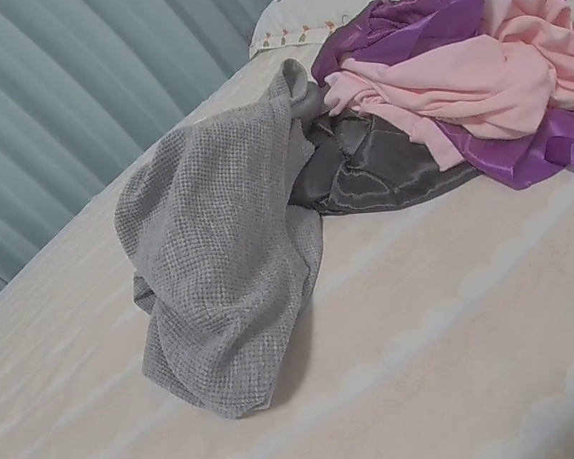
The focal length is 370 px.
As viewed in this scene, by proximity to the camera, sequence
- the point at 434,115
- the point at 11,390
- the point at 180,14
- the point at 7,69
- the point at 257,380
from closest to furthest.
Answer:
the point at 257,380
the point at 434,115
the point at 11,390
the point at 7,69
the point at 180,14

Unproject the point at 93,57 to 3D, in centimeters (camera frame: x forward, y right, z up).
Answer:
(121.0, -62.7, 66.1)

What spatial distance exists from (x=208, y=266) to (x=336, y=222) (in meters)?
0.140

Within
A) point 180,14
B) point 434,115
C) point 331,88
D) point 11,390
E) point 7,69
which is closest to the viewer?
point 434,115

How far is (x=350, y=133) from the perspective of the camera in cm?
32.3

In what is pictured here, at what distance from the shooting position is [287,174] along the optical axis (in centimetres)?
30.7

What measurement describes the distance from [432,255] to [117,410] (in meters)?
0.263

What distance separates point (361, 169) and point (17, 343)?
0.615 metres

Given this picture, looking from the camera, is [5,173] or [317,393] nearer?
[317,393]

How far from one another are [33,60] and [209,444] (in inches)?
56.82

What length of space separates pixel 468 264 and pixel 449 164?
0.303ft

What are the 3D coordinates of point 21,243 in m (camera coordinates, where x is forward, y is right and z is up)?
(1.257, -1.049, 0.002)

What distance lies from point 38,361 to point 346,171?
0.451 metres

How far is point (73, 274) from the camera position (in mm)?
612

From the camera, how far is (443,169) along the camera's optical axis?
29.3 centimetres

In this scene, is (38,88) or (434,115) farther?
(38,88)

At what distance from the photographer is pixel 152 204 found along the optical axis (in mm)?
256

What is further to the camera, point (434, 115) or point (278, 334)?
point (434, 115)

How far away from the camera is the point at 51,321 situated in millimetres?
491

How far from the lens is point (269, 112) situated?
0.289 m

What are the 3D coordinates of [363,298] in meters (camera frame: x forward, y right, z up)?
(0.241, 0.049, -0.041)

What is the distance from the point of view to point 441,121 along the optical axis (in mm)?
286

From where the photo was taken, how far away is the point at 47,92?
3.828 ft
